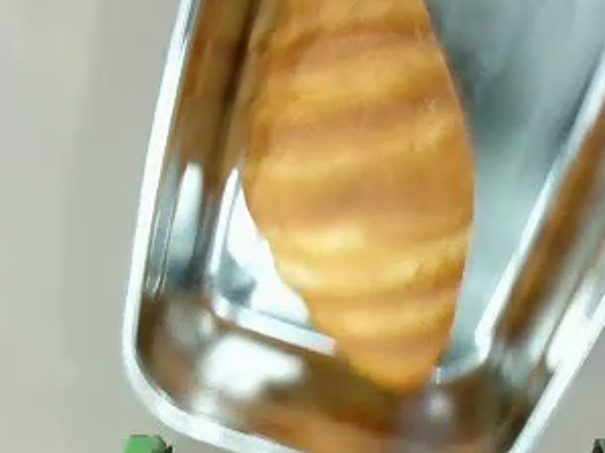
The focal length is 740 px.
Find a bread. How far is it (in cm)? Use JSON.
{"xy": [356, 171], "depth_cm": 19.2}
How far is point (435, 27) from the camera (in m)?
0.214
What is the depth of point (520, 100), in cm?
22.2
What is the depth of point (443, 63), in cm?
20.0
